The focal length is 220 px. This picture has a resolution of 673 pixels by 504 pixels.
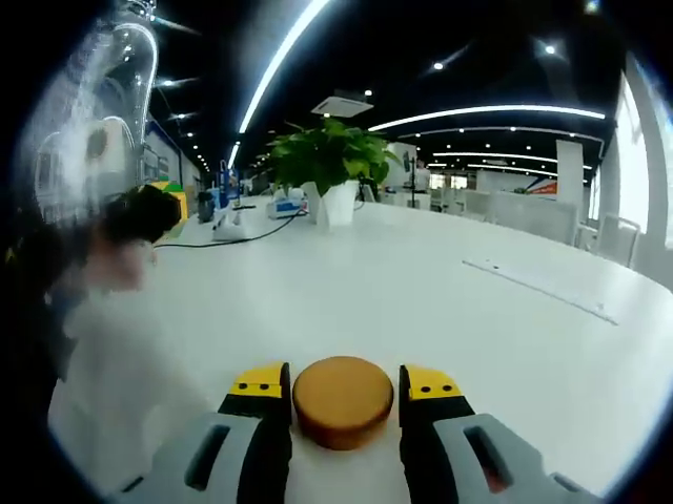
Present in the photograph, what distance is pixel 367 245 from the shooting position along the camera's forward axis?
1.433 feet

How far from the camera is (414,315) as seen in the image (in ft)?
0.640

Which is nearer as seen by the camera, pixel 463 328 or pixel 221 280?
pixel 463 328

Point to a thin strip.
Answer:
(537, 288)

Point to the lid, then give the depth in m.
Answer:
(343, 401), 0.083 m

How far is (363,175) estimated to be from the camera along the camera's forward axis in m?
0.557

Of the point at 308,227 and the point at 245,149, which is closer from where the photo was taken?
the point at 308,227

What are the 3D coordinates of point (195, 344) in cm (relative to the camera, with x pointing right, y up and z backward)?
(-12.2, -7.0, -14.0)

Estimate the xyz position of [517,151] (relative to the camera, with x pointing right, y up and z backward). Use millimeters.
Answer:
(4222, 2645, -3787)

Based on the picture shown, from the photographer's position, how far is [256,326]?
0.176 meters

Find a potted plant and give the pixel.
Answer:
[329, 158]

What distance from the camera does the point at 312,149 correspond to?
0.511 m

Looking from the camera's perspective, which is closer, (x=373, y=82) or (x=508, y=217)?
(x=508, y=217)

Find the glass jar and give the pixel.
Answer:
(89, 137)

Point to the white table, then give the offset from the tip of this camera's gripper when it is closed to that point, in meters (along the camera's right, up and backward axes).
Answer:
(442, 305), offset (0.088, 0.008, -0.084)

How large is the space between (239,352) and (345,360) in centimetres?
8.7

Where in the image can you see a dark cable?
(230, 242)

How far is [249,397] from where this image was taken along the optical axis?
0.068m

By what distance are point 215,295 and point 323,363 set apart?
18.3 centimetres

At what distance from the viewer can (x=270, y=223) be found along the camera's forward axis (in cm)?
70.1

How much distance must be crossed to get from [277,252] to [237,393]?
337 millimetres

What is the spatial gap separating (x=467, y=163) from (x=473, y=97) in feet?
7.737

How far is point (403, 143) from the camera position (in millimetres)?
4898
